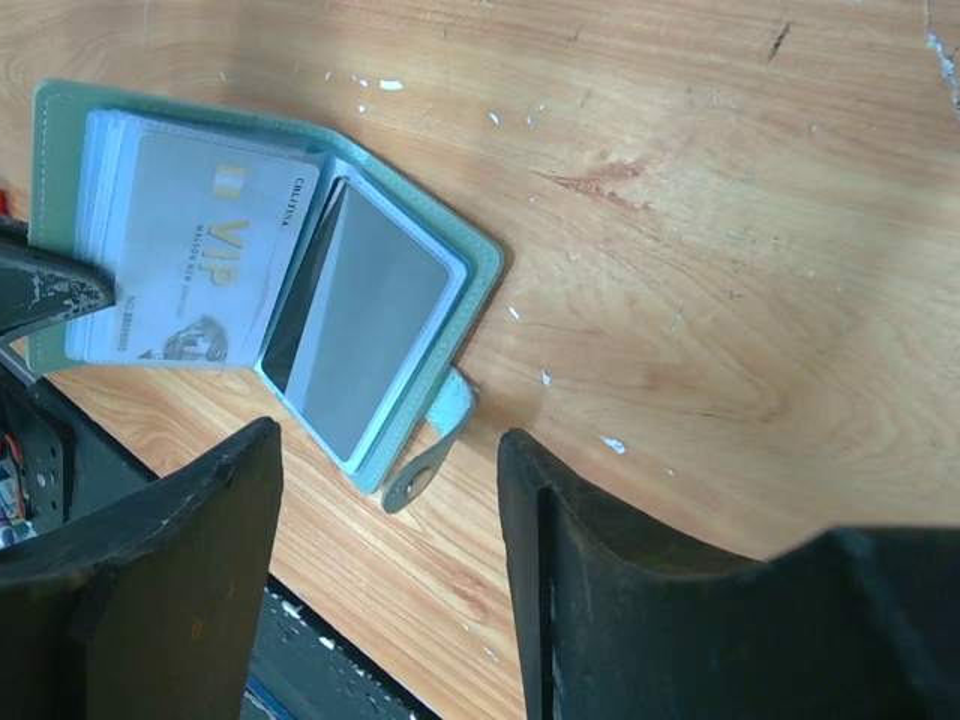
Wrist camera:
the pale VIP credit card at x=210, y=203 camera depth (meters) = 0.196
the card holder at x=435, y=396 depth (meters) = 0.208
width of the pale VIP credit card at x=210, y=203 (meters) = 0.057
